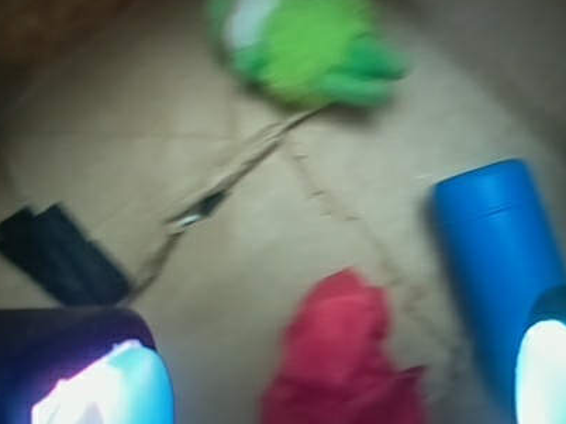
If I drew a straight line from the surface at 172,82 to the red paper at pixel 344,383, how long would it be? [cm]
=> 13 cm.
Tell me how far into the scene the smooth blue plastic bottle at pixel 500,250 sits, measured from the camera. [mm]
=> 139 mm.
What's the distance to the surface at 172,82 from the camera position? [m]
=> 0.19 m.
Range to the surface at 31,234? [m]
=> 0.18 m.
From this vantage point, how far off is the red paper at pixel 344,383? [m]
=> 0.13 m.
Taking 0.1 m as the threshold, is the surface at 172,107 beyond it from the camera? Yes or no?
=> Yes.
